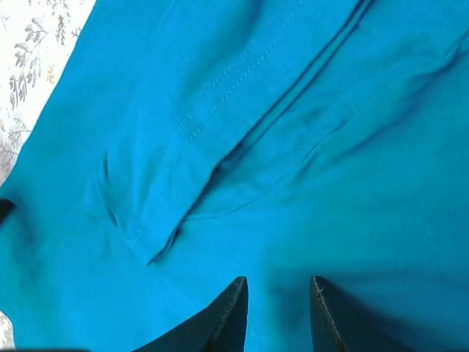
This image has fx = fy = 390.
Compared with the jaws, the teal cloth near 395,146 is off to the right.
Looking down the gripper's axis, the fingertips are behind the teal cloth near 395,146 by 1.4 centimetres.
